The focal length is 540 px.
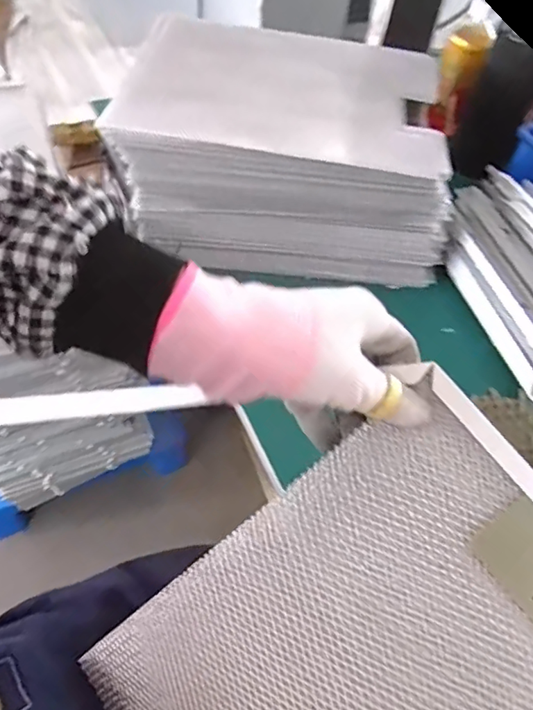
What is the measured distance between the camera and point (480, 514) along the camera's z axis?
0.959 ft

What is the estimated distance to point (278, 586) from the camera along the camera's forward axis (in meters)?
0.317

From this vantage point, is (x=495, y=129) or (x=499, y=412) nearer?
(x=499, y=412)

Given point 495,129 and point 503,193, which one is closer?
point 503,193

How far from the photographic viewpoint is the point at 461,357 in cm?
59.5

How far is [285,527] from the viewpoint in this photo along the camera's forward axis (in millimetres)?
314

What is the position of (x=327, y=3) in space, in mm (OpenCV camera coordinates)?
(185, -1071, 1646)

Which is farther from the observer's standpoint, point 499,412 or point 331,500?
point 499,412

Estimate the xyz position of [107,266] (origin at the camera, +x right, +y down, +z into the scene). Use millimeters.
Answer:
(-71, -40, 242)

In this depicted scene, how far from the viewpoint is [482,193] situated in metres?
0.689

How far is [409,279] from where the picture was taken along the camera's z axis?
0.639m

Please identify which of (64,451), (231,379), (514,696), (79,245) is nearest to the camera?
(79,245)

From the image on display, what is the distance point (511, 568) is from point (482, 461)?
58 mm

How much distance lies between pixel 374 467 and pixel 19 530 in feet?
3.692

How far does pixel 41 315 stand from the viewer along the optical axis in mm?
225

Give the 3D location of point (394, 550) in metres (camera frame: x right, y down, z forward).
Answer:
(0.071, 0.109, 0.302)

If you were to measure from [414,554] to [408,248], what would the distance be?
0.399 metres

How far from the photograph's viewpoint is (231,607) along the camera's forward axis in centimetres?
32.6

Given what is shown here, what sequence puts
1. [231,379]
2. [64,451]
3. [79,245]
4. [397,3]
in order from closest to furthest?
[79,245] < [231,379] < [397,3] < [64,451]

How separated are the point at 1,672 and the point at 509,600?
0.249 meters

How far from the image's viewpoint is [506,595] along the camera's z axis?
0.289 metres

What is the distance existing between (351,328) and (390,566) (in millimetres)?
137

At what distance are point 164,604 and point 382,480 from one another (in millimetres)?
160
